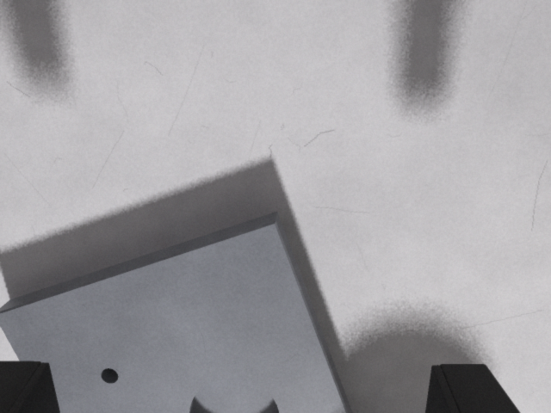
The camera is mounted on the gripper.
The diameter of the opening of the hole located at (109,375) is 5 millimetres.
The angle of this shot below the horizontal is 74°.
